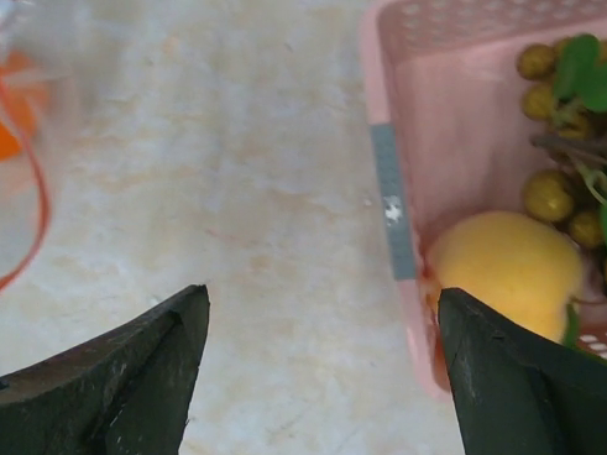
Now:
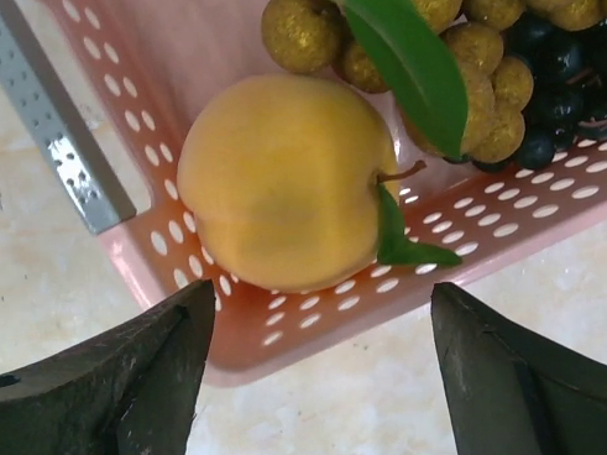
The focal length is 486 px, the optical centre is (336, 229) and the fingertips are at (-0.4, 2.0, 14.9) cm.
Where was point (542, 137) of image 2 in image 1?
out of view
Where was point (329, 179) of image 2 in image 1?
[547, 293]
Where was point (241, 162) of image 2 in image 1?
[495, 265]
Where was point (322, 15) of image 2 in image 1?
[568, 193]
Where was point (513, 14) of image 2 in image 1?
out of view
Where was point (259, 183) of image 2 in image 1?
[503, 282]
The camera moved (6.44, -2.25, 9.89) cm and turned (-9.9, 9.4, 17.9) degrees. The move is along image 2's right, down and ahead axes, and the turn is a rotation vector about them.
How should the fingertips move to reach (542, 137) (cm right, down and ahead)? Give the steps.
Match in image 1: out of view, so can't triangulate
Estimated depth ≈ 18.6 cm
Right of the camera = (x − centre x) × depth ÷ focal length = (542 − 336) × 18.6 ÷ 486 = 7.9 cm
Down from the camera = (y − centre y) × depth ÷ focal length = (137 − 229) × 18.6 ÷ 486 = -3.5 cm
From the fingertips = (right, down, depth) − fingertips = (7.9, -3.5, 18.6) − (-0.4, 2.0, 14.9) = (8.3, -5.5, 3.7) cm
If I closed now, would that point be between the fingertips? no
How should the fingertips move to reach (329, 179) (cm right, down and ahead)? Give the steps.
Match in image 1: (547, 293)
Lens distortion: small
With the camera's turn undone = (547, 293) rotated by (9.9, -9.4, -17.9) degrees = (455, 156)
Parallax in x = 455 − 329 = 126 px
Pixels from centre = 455 − 336 = 119 px
Depth = (focal length × move right − pixels from centre × move ahead) ÷ parallax = (486 × 6.44 − 119 × 9.89) ÷ 126 = (3129.84 − 1176.91) ÷ 126 = 1952.93 ÷ 126 = 15.5 cm
Right of the camera = (x − centre x) × depth ÷ focal length = (329 − 336) × 15.5 ÷ 486 = -0.2 cm
Down from the camera = (y − centre y) × depth ÷ focal length = (179 − 229) × 15.5 ÷ 486 = -1.6 cm
From the fingertips = (right, down, depth) − fingertips = (-0.2, -1.6, 15.5) − (-0.4, 2.0, 14.9) = (0.2, -3.6, 0.6) cm
If I closed now, would that point be between the fingertips? no
